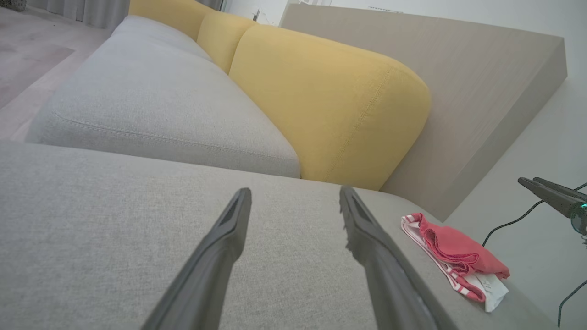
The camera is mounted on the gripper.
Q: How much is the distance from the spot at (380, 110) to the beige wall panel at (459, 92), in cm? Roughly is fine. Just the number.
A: 30
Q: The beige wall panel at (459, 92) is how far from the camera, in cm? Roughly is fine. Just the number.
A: 66
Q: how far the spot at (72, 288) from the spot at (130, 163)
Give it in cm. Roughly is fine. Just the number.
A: 16
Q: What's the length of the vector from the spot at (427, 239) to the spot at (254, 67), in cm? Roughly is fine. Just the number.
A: 104
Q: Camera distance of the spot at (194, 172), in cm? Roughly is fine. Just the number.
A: 30
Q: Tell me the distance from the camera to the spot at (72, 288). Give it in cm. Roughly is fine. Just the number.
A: 13
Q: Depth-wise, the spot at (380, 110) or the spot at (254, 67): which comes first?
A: spot at (380, 110)
